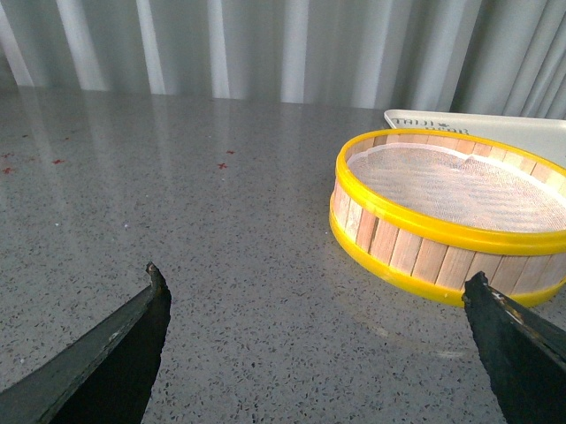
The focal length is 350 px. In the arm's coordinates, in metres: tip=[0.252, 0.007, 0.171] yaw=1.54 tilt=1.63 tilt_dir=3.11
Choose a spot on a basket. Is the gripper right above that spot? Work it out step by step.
Basket: pixel (423, 252)
Spot straight below the gripper: below the image
Gap right in the image ≈ 0.095 m
Gap up in the image ≈ 0.133 m
Image right, in the arm's axes = (cos(yaw), sin(yaw)) = (cos(1.54), sin(1.54)) = (0.031, 1.000)
Image up, in the arm's axes = (-sin(yaw), cos(yaw)) = (-1.000, 0.031)
Move = gap right × image right + gap up × image up = 0.095 × (0.031, 1.000) + 0.133 × (-1.000, 0.031) = (-0.130, 0.099) m
Goal = tip + move = (0.252, 0.007) + (-0.130, 0.099) = (0.122, 0.106) m
Distance to move = √((-0.130)² + 0.099²) = 0.163 m
Lined up (within 0.02 m)? 0.163 ≥ 0.02, so no
